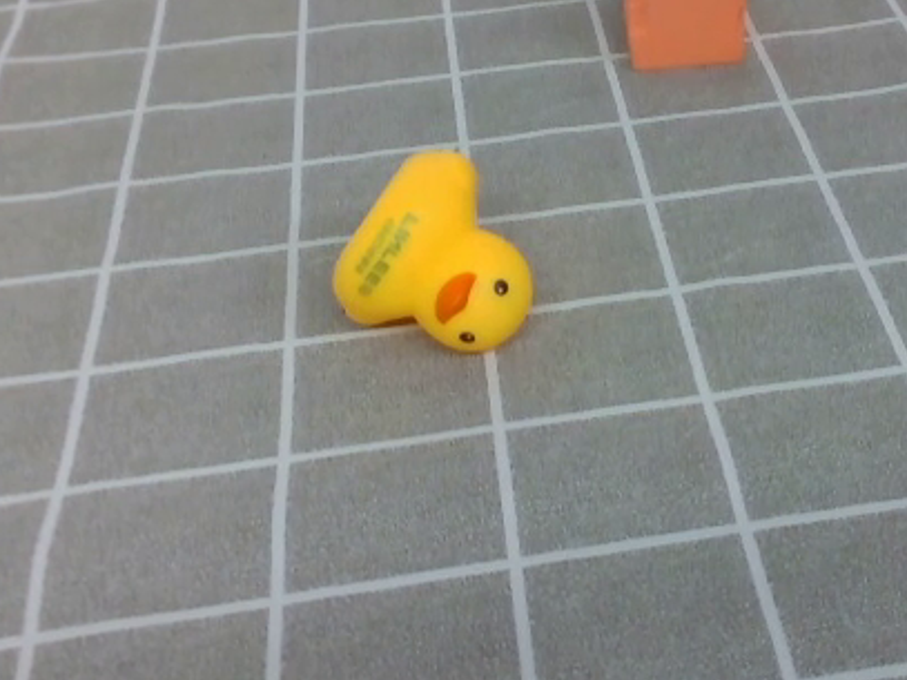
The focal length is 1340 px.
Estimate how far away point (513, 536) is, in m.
0.290
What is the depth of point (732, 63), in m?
0.432
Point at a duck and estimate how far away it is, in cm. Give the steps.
Pixel: (420, 261)
Edges: (370, 213), (524, 315)
Span in the image = sqrt((524 - 370)^2 + (315 - 213)^2) = 185 px
Physical span ≈ 4.4 cm
Distance = focal length * physical span / span in the image = 1340 * 4.4 / 185 = 31.9 cm
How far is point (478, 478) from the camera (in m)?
0.303
